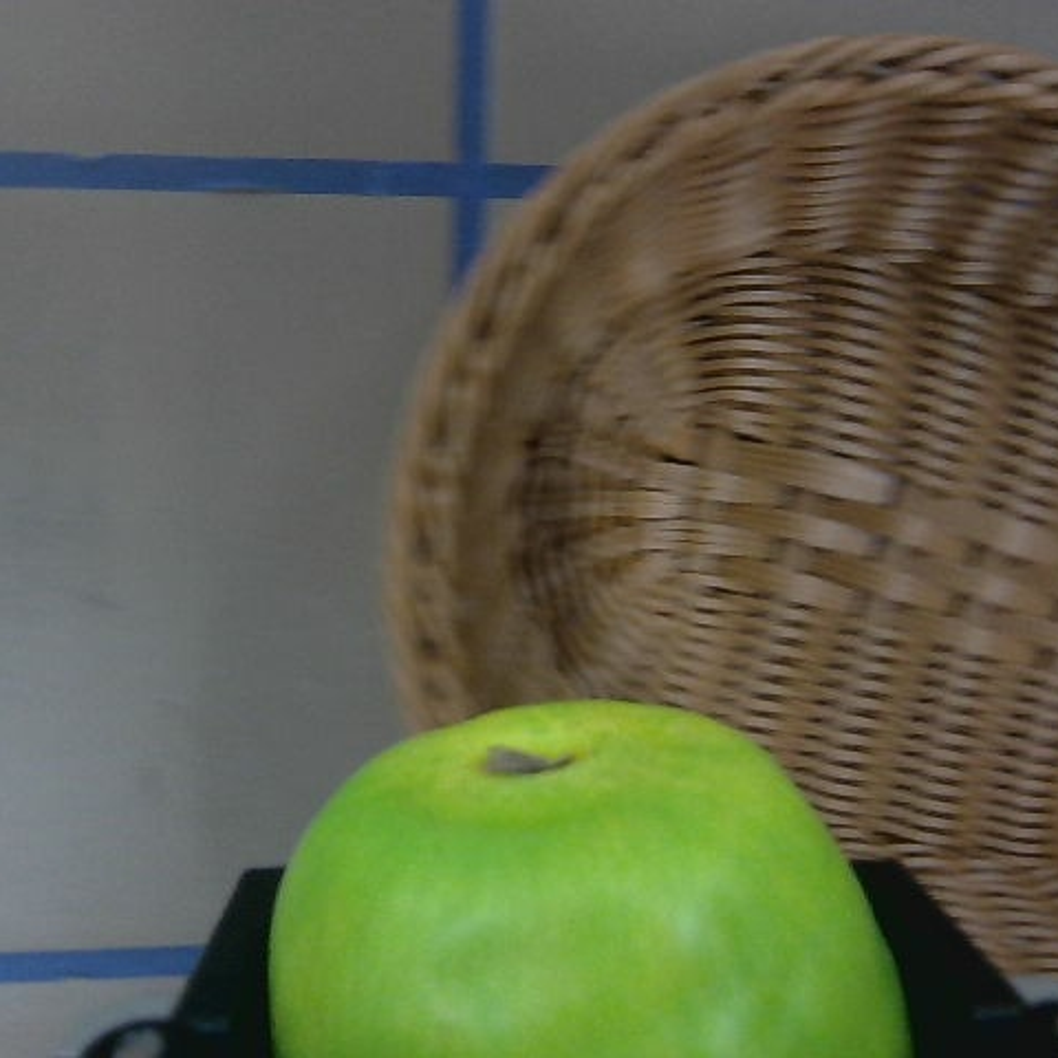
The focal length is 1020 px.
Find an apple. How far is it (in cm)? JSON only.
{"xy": [554, 880], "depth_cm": 11.4}
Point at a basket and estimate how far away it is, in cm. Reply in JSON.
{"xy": [799, 439], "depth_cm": 30.1}
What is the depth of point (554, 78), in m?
0.296
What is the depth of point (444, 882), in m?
0.116
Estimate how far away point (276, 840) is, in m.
0.316
